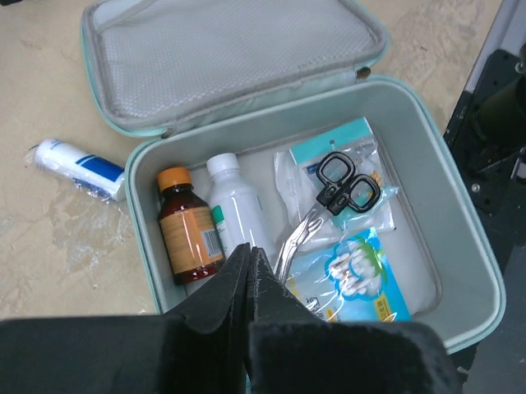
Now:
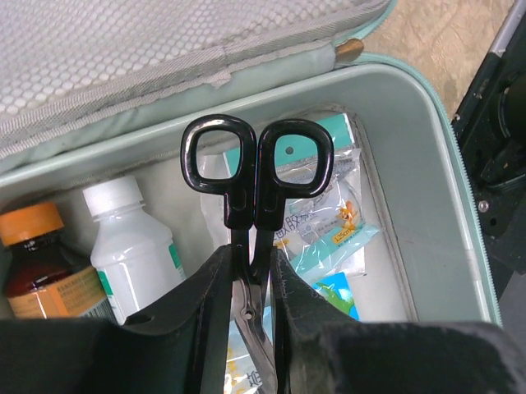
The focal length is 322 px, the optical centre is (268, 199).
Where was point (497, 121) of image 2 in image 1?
[476, 130]
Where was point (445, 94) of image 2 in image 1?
[436, 117]
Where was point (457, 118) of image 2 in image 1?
[447, 131]
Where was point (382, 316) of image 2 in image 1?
[408, 270]
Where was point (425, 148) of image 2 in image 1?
[416, 129]
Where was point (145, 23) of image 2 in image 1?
[258, 62]
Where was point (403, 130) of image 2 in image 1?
[402, 123]
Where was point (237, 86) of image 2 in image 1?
[304, 90]
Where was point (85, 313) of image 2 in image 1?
[205, 232]
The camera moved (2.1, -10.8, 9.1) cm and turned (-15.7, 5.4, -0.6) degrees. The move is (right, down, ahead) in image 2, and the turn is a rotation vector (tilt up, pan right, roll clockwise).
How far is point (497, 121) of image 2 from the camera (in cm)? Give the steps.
Same point in image 1: (476, 130)
Lens distortion: small
Corrected for the turn = (476, 130) rotated by (15.7, -5.4, 0.6) degrees = (454, 39)
Parallax in y = 39 - 121 = -82 px
Pixels from centre = 39 - 199 = -160 px
Depth = (focal length · move down - pixels from centre · move ahead) / parallax = (322 · (-10.8) - (-160) · 9.1) / (-82) = (-3477.6 - (-1456)) / (-82) = -2021.6 / (-82) = 24.7 cm
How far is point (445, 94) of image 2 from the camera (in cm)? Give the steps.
Same point in image 1: (436, 117)
Lens distortion: small
Corrected for the turn = (436, 117) rotated by (15.7, -5.4, 0.6) degrees = (417, 22)
Parallax in y = 22 - 94 = -72 px
Pixels from centre = 22 - 199 = -177 px
Depth = (focal length · move down - pixels from centre · move ahead) / parallax = (322 · (-10.8) - (-177) · 9.1) / (-72) = (-3477.6 - (-1610.7)) / (-72) = -1866.9 / (-72) = 25.9 cm
